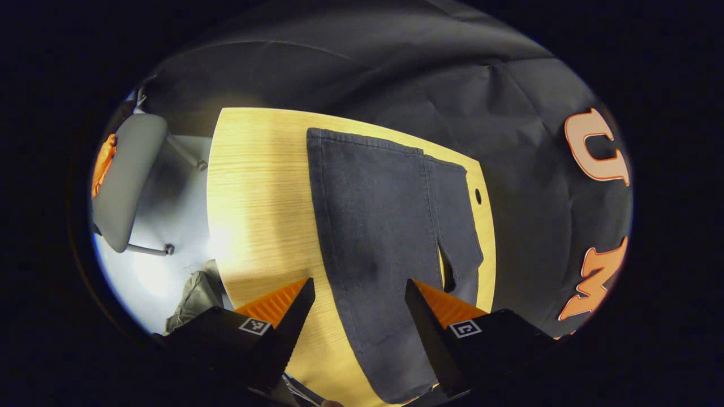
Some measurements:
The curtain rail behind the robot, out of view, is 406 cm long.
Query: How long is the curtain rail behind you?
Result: 406 cm
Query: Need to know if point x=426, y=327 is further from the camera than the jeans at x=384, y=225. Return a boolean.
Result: False
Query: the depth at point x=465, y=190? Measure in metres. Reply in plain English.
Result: The camera is separated from point x=465, y=190 by 0.449 m.
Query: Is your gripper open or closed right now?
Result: Your gripper is open.
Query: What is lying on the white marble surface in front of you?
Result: The surface isn't white marble but light wood, and a dark piece of clothing is lying on it.
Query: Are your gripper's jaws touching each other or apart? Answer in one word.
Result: Apart
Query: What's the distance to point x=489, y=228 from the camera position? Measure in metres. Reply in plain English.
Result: In this image, the depth of point x=489, y=228 is roughly 0.561 m.
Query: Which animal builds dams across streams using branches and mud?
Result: The beaver
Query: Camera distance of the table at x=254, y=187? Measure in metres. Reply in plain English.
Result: The distance from the camera to the table at x=254, y=187 is 0.152 m.
